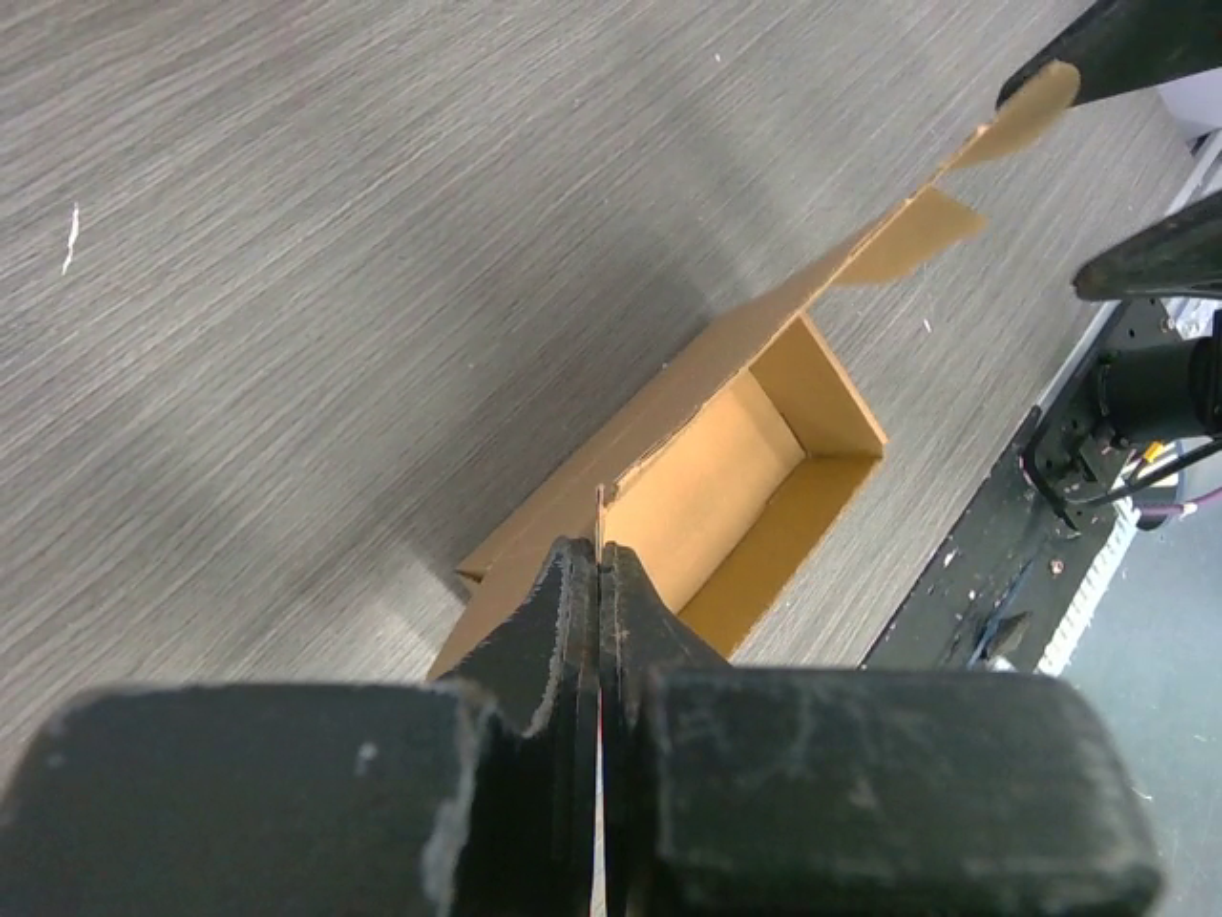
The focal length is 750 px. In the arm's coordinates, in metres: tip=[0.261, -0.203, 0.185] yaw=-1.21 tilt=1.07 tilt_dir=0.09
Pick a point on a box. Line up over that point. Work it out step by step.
Box: pixel (732, 463)
Where the gripper would land: (419, 558)
Offset right in the image ≈ 0.149 m
Offset up in the image ≈ 0.045 m
Image right, in the arm's axes = (cos(yaw), sin(yaw)) = (cos(-1.21), sin(-1.21)) = (0.353, -0.936)
Image up, in the arm's axes = (-sin(yaw), cos(yaw)) = (0.936, 0.353)
Move = offset right * image right + offset up * image up = 0.149 * (0.353, -0.936) + 0.045 * (0.936, 0.353) = (0.095, -0.124) m
Goal = tip + move = (0.261, -0.203) + (0.095, -0.124) = (0.356, -0.327) m
Distance to move = sqrt(0.095^2 + (-0.124)^2) = 0.156 m
Lined up already (within 0.02 m)? 0.156 >= 0.02, so no
